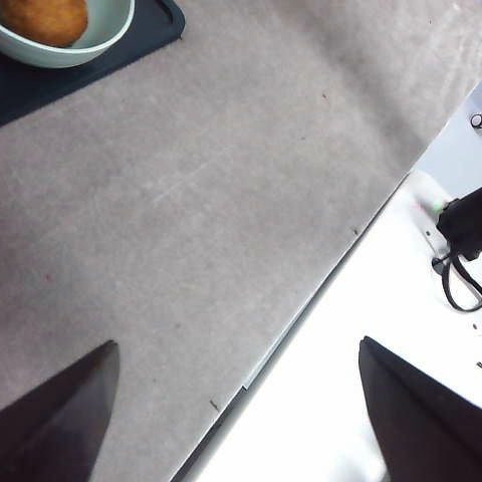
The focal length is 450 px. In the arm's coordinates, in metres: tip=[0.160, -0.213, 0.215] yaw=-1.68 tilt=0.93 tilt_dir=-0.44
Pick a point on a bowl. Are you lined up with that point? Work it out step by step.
Bowl: pixel (108, 15)
Going straight down, the gripper lands at: (112, 432)
Gap right in the image: about -0.051 m
Gap up in the image: about 0.286 m
Image right, in the arm's axes = (cos(yaw), sin(yaw)) = (cos(-1.68), sin(-1.68)) = (-0.109, -0.994)
Image up, in the arm's axes = (-sin(yaw), cos(yaw)) = (0.994, -0.109)
Move = gap right * image right + gap up * image up = -0.051 * (-0.109, -0.994) + 0.286 * (0.994, -0.109) = (0.290, 0.020) m
Target = tip + move = (0.160, -0.213) + (0.290, 0.020) = (0.450, -0.193) m
Distance to move = sqrt(0.290^2 + 0.020^2) = 0.291 m
Lined up (within 0.02 m)? 0.291 >= 0.02, so no
